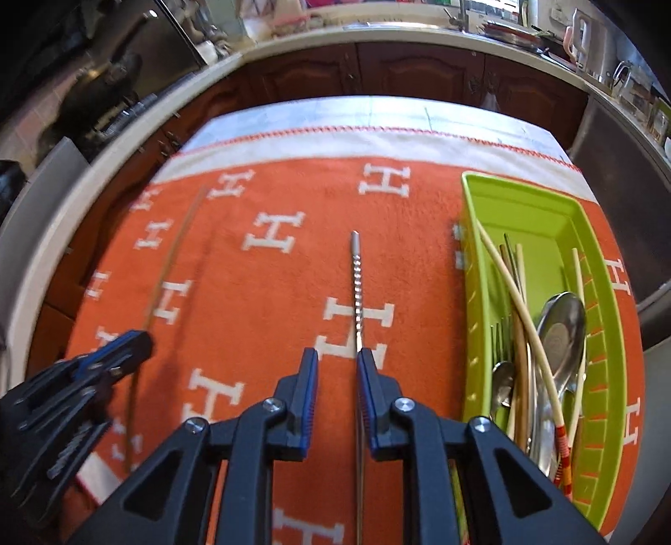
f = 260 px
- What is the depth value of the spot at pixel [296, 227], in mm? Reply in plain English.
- About 213 millimeters.
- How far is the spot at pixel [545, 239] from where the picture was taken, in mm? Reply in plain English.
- Roughly 171 millimeters from the viewpoint.
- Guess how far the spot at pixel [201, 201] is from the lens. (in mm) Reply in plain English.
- It's about 259 millimeters away.
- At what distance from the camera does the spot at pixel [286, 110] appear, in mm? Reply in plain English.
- Somewhere near 359 millimeters.
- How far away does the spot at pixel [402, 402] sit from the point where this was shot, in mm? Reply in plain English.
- Somewhere near 79 millimeters.
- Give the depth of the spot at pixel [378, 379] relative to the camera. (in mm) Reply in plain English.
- Depth: 95 millimeters.
